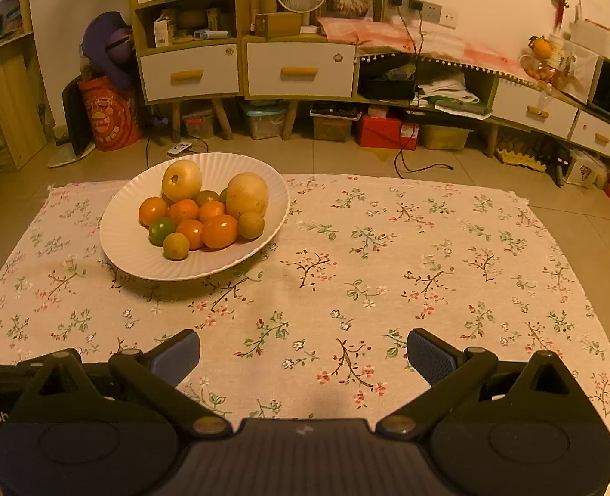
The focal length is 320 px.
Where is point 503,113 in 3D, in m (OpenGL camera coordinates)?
(0.775, 0.531, -0.996)

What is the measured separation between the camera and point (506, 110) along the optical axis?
3.232 ft

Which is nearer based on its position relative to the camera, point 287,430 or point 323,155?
point 287,430

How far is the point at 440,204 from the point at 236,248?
0.896ft

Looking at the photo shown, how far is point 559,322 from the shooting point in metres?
0.265

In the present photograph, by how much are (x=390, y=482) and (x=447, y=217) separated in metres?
0.385

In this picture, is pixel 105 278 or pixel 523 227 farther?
pixel 523 227

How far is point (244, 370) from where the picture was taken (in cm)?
24.1

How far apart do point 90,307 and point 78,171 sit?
1158 mm

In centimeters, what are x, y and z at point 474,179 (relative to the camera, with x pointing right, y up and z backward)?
(63.0, 25.7, -105.4)

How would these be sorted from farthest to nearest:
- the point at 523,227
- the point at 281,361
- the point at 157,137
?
the point at 157,137 → the point at 523,227 → the point at 281,361

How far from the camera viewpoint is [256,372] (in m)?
0.238

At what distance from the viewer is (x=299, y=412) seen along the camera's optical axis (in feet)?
0.700

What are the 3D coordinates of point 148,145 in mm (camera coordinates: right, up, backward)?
(-652, 430, -1175)

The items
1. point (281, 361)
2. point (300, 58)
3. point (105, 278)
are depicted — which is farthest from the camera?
point (300, 58)

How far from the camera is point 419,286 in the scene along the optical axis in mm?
302

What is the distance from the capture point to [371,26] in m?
0.919

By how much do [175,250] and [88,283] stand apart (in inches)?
4.70

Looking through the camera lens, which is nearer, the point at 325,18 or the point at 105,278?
the point at 105,278

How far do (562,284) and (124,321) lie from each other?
498mm

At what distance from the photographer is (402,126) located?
1.098 metres

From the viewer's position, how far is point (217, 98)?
3.467 feet

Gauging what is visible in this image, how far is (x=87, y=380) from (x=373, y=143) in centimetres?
121.8
